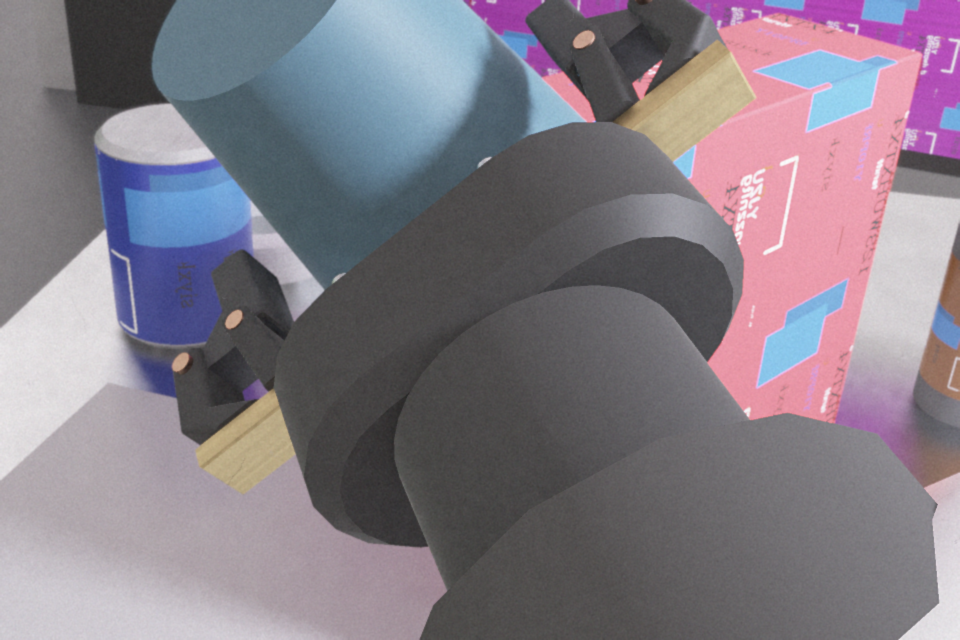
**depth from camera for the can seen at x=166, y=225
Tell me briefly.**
22.9 inches.

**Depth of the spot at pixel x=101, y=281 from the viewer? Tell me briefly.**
Looks like 26.8 inches.

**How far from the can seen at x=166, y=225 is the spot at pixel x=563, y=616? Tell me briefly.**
Roughly 19.0 inches.

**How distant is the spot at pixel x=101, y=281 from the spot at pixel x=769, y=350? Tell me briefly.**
Best guess: 16.3 inches.

